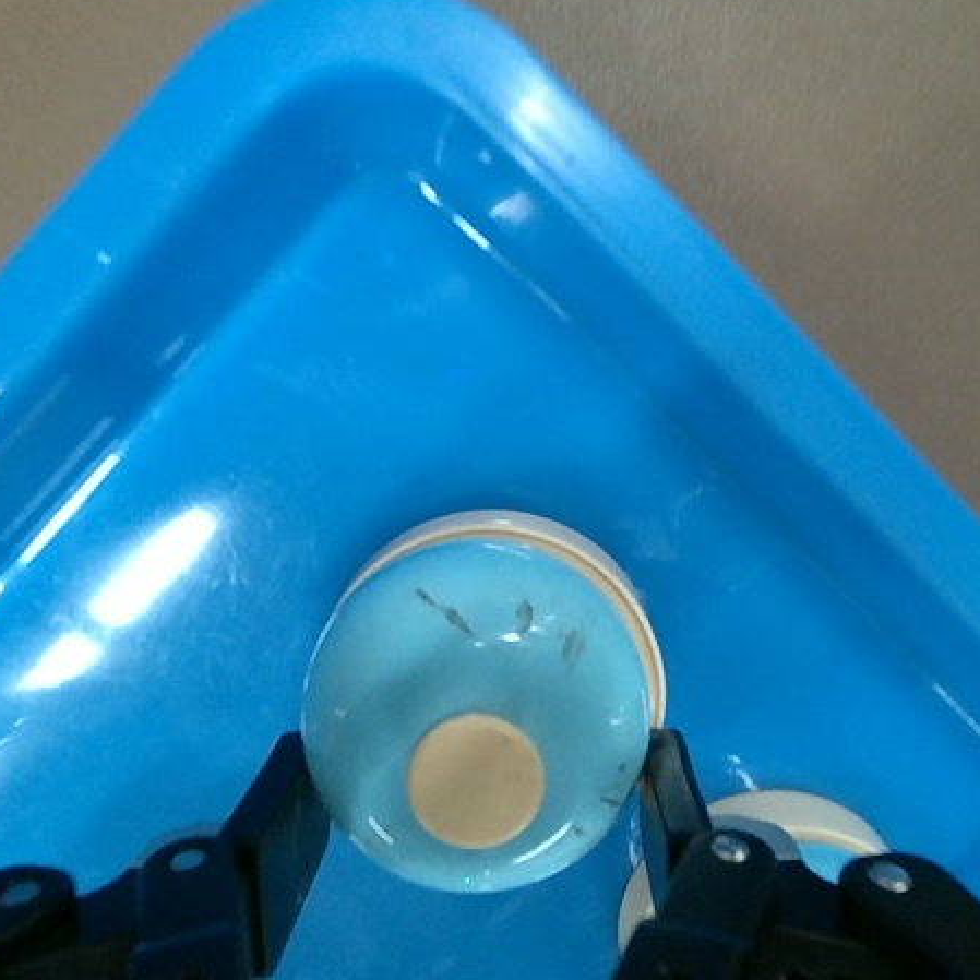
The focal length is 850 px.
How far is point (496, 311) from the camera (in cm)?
16.1
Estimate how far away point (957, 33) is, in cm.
16.0
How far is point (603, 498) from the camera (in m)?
0.168
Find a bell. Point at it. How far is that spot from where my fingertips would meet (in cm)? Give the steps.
Where the fingertips would meet: at (479, 767), depth ≈ 16.4 cm
Bell: at (483, 732), depth ≈ 12.3 cm
Forward = object depth - fingertip depth = 12.3 - 16.4 = -4.1 cm
Right of the fingertips ≈ 0.3 cm
Down from the fingertips ≈ -2.0 cm
Distance = sqrt(forward^2 + right^2 + down^2) = sqrt((-4.1)^2 + 0.3^2 + (-2.0)^2) = 4.6 cm
